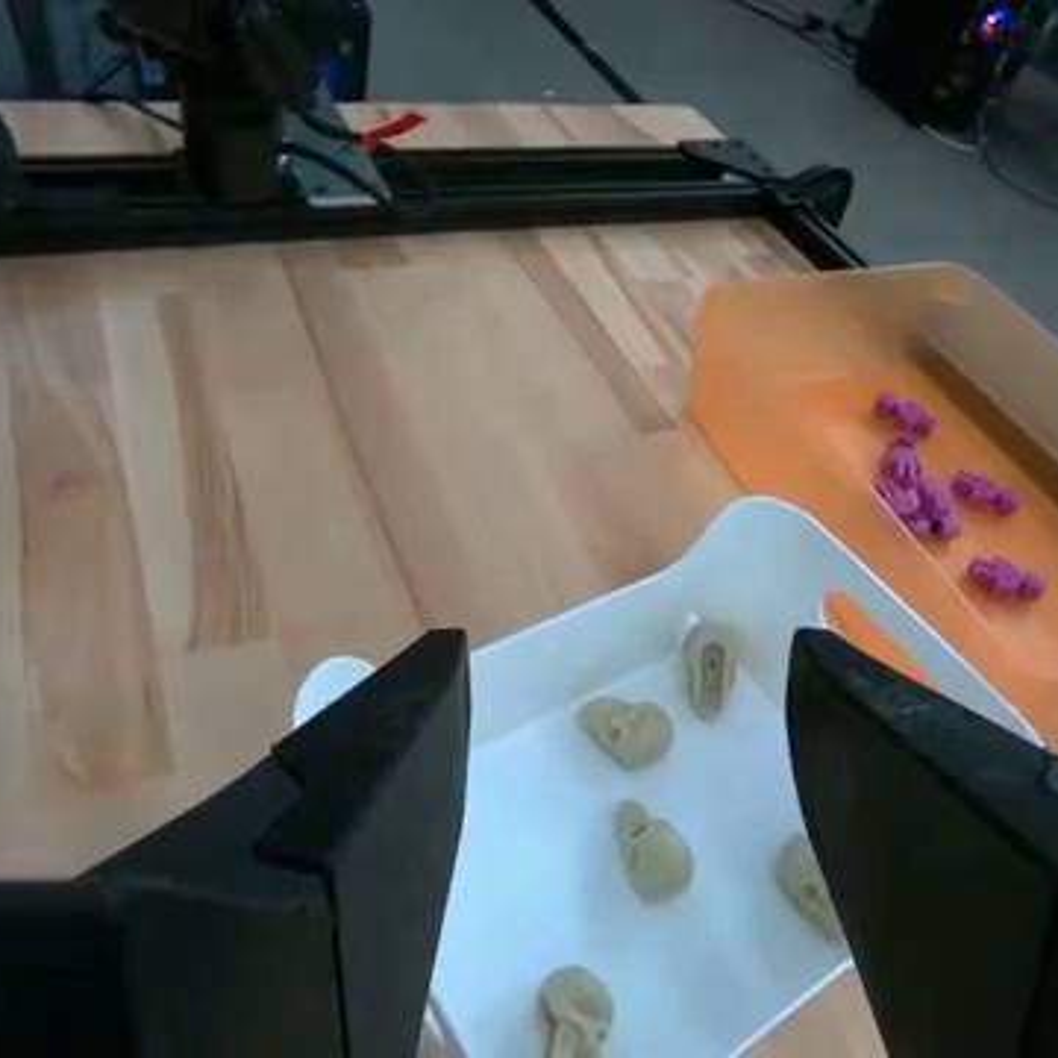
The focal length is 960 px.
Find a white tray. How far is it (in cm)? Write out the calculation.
Pixel: (712, 959)
Opposite edges: (484, 649), (829, 976)
Size in pixels = sqrt((829 - 484)^2 + (976 - 649)^2) = 475 px
Physical size: about 15.2 cm
Distance = focal length * physical size / size in pixels = 960 * 15.2 / 475 = 30.7 cm
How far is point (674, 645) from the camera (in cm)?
37.7
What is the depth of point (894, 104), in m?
3.47
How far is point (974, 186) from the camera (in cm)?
310.0
